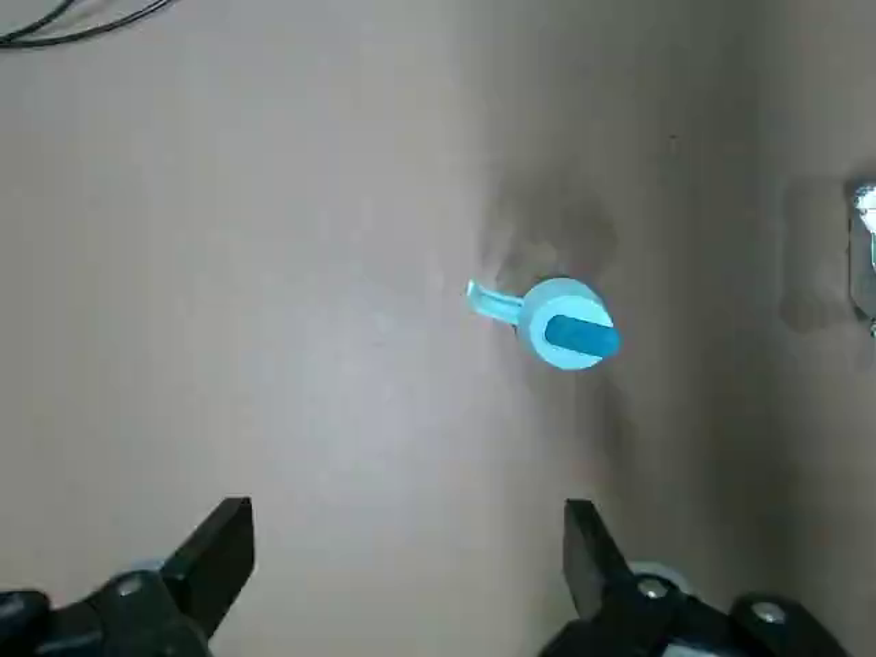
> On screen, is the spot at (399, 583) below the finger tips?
yes
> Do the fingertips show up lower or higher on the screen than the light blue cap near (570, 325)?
lower
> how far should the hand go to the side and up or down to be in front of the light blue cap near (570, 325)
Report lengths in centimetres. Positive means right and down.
[9.5, -3.1]
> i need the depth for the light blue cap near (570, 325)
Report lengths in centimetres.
37.0
